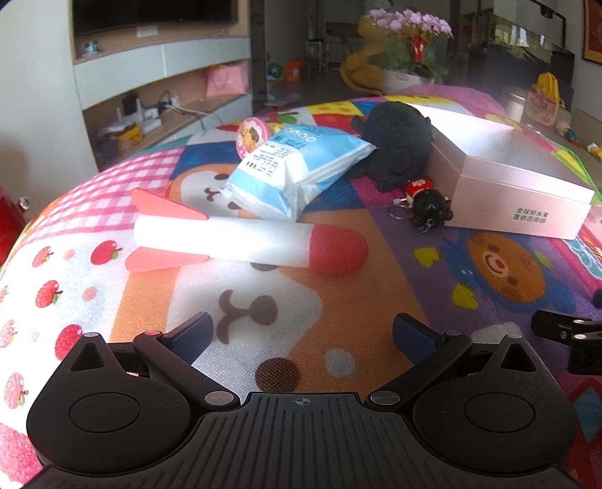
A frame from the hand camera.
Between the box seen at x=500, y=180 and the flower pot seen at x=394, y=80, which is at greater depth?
The flower pot
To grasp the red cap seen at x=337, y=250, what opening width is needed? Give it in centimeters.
3.7 cm
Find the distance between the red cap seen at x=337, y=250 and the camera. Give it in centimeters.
17.1 cm
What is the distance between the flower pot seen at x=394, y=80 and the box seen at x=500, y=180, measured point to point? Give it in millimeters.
1147 mm
